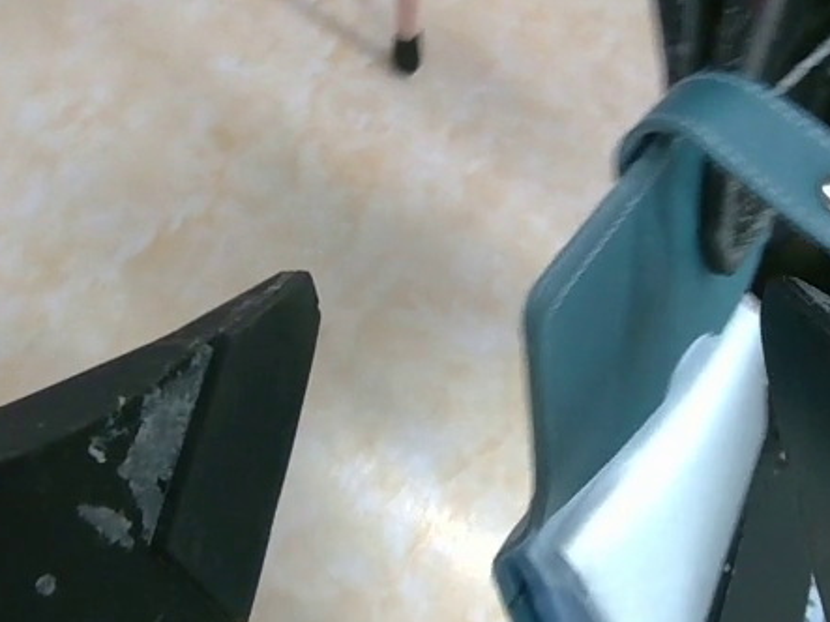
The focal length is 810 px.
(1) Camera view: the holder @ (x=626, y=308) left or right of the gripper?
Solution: right
